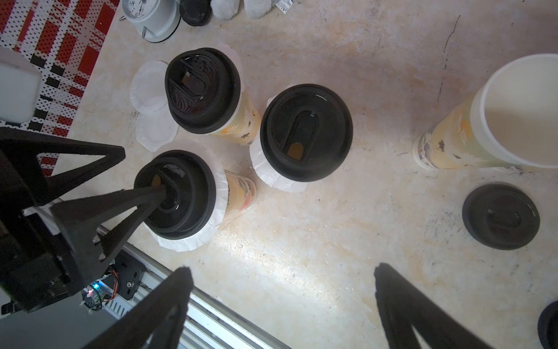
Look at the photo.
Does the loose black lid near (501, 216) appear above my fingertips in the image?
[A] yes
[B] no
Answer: A
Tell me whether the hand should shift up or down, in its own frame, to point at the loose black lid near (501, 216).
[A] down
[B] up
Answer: A
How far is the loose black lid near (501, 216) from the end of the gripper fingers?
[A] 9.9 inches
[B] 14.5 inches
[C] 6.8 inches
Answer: B
